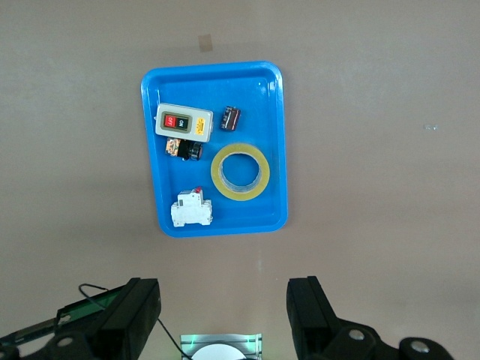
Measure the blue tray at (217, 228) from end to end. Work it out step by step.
True size ≈ 33.0 cm
Opposite edges: (210, 65), (222, 234)
Size in the image = √((222 − 210)² + (234 − 65)²) = 169 px
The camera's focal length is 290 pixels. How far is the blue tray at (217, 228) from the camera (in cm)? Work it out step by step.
Distance from the camera = focal length × true size ÷ size in the image = 290 × 33.0 ÷ 169 = 56.6 cm
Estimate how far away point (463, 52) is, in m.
0.552
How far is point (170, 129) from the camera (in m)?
0.529
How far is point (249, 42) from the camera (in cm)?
54.5
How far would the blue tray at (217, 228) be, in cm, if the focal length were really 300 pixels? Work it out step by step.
Distance from the camera = focal length × true size ÷ size in the image = 300 × 33.0 ÷ 169 = 58.6 cm
